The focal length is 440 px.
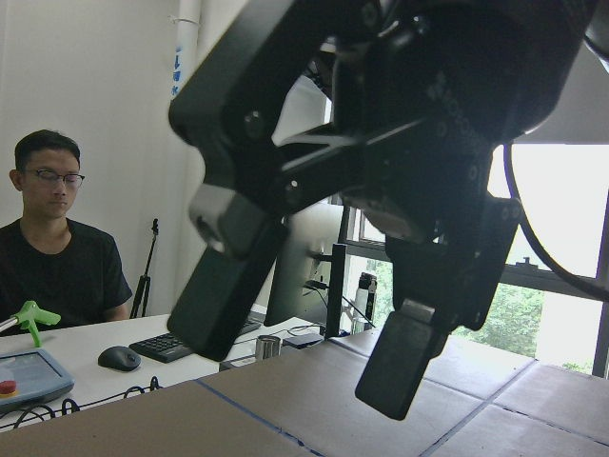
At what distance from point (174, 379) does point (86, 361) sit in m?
0.241

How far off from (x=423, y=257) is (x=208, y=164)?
12.8cm

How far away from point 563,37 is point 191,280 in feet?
0.564

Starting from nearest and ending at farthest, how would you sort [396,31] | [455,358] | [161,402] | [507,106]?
[396,31] < [507,106] < [161,402] < [455,358]

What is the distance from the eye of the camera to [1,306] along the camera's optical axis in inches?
51.71

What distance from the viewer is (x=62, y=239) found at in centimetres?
146.6

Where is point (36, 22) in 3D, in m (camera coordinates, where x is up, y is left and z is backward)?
(1.103, 1.418, -2.324)

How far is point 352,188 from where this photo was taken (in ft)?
0.516

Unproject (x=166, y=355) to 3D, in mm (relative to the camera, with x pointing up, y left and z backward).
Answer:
(-321, 359, -1143)

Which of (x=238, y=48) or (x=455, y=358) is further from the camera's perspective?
(x=455, y=358)

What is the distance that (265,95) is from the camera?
5.11 inches

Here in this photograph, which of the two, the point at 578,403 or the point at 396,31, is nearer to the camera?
the point at 396,31

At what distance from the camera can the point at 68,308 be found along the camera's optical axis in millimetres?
1437

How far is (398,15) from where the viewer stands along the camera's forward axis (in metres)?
0.157

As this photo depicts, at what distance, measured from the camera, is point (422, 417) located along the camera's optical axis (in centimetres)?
76.1

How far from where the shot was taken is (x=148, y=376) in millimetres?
1041

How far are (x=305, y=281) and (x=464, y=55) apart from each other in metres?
1.113

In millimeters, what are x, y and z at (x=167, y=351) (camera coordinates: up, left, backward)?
(-319, 363, -1171)

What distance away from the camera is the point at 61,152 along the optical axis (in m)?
1.382

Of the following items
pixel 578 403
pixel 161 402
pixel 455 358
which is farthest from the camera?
pixel 455 358

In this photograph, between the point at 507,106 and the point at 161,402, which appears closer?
the point at 507,106

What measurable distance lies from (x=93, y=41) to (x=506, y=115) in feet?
9.498

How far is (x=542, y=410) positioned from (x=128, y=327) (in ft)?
3.760
